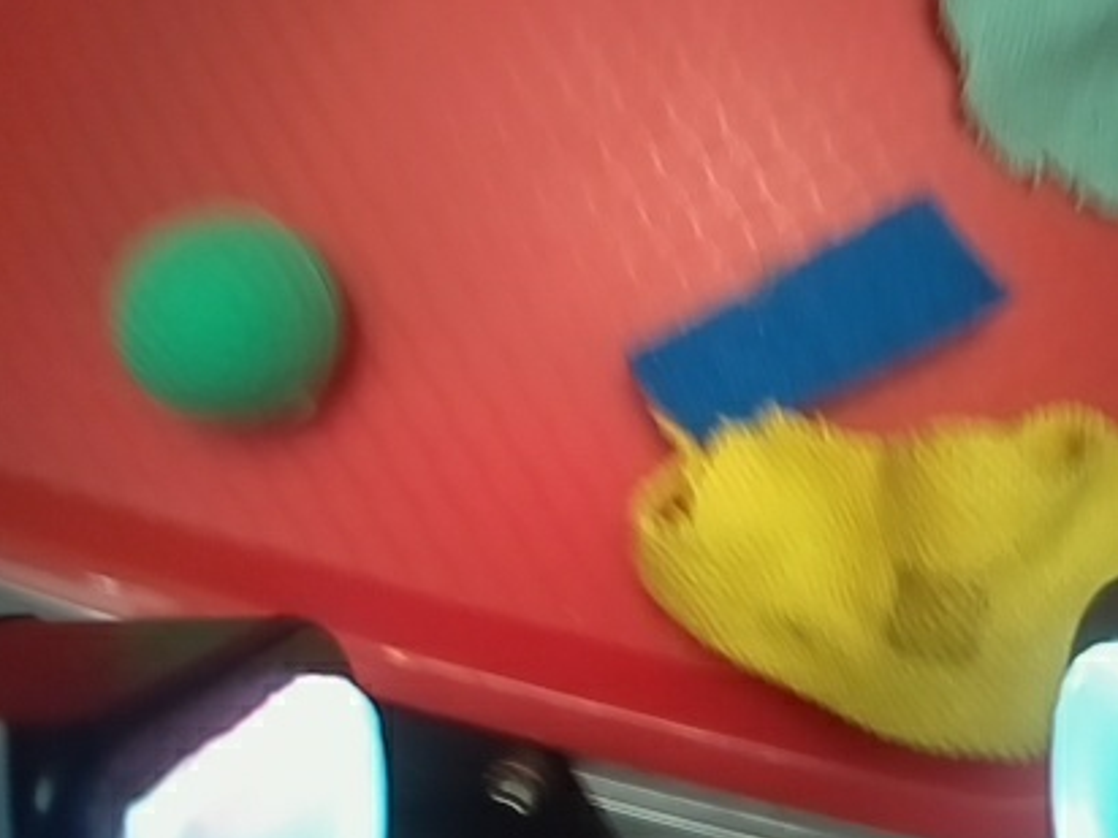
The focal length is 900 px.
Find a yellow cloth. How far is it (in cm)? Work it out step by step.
Pixel: (910, 579)
Edge pixels: (907, 436), (916, 745)
Apparent span = sqrt((916 - 907)^2 + (745 - 436)^2) = 309 px
True span: about 5.2 cm
Distance = focal length * true span / apparent span = 900 * 5.2 / 309 = 15.1 cm
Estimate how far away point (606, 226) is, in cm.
19.2
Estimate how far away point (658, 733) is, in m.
0.170
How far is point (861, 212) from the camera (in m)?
0.190
